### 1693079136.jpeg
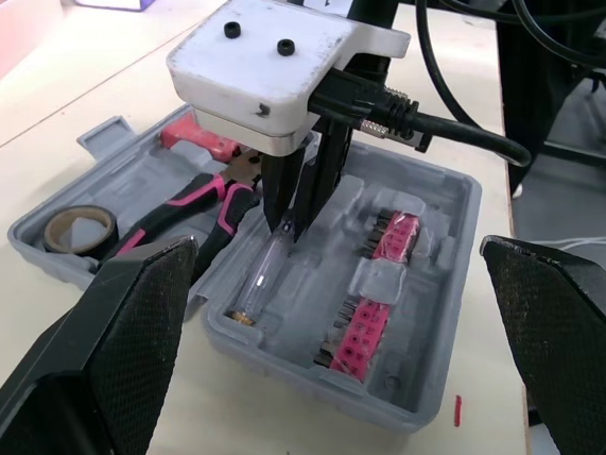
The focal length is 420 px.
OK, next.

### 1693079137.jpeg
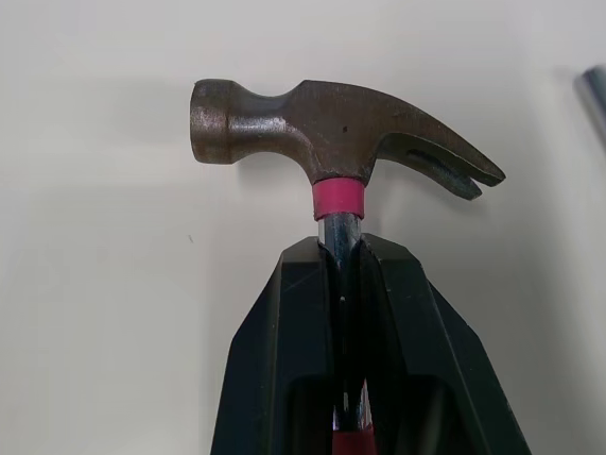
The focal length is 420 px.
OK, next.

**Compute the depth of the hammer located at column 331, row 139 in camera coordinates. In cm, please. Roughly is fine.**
approx. 10cm

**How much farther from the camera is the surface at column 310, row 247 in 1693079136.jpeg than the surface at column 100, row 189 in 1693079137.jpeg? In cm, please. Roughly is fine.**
14cm

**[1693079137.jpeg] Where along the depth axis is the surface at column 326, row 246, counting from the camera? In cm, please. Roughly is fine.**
approx. 9cm

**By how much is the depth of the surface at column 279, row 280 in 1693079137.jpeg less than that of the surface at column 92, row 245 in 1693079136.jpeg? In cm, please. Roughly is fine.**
16cm

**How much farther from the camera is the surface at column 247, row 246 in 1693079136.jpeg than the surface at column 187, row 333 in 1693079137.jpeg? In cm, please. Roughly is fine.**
14cm

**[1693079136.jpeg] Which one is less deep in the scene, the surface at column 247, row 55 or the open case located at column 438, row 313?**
the surface at column 247, row 55

